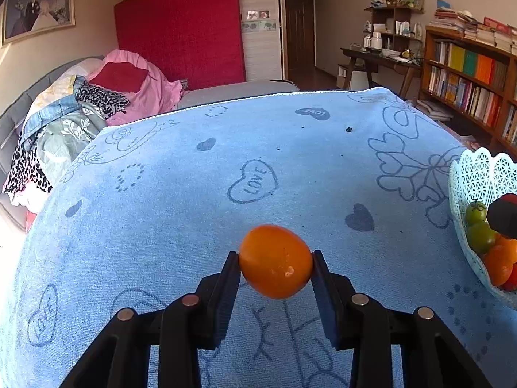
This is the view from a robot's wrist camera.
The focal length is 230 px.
**Would the orange tomato seen at (276,261) turn out narrow enough for fingers spreading to 2 inches?
A. No B. Yes**
B.

**The blue towel seen at (241,185) is fixed. To meet it, should the orange tomato seen at (276,261) go farther from the camera or closer to the camera? Select one of those two.
A. closer B. farther**
B.

**Vertical direction only, in the image: which way is the blue towel seen at (241,185) from the orange tomato seen at (276,261), up or down?
A. down B. up**
B.

